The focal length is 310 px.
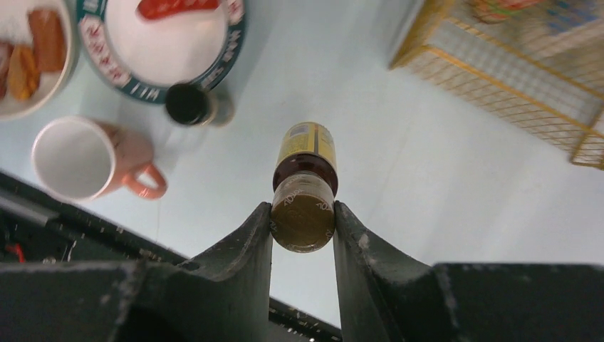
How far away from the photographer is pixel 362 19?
36.4cm

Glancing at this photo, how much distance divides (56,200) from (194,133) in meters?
0.214

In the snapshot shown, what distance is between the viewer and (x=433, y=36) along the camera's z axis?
0.362 meters

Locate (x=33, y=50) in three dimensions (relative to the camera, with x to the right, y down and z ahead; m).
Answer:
(-0.329, -0.147, 0.368)

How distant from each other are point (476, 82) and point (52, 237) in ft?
1.886

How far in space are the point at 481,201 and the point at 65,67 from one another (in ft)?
1.734

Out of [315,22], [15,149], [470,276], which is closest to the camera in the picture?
[470,276]

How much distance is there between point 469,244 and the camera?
15.40 inches

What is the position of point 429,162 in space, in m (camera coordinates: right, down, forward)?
(0.155, -0.013, 0.381)

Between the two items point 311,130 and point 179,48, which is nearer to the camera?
point 311,130

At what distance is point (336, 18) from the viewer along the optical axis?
1.198ft

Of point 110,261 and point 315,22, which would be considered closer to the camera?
point 315,22

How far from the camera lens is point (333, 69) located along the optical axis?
372mm

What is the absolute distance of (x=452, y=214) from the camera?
15.26 inches

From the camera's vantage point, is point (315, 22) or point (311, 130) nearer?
point (311, 130)

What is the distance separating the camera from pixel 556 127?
37.1 cm

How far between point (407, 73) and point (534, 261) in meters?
0.291

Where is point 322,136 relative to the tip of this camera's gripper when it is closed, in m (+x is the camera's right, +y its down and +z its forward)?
(0.012, -0.041, 0.057)

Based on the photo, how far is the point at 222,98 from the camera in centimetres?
37.9

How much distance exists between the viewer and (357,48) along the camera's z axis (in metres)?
0.368

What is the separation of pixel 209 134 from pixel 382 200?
0.233 metres

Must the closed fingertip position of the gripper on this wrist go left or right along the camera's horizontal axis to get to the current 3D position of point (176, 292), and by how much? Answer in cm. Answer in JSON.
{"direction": "left", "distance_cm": 1.8}

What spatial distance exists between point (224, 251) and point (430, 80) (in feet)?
1.179

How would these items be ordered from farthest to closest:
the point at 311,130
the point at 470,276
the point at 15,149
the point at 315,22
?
1. the point at 15,149
2. the point at 315,22
3. the point at 311,130
4. the point at 470,276

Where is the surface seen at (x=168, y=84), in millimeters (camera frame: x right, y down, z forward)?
(-167, -108, 373)

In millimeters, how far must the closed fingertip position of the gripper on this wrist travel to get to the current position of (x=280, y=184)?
16

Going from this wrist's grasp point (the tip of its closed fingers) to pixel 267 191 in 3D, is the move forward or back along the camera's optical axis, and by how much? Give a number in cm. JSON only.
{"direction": "forward", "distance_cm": 24.2}
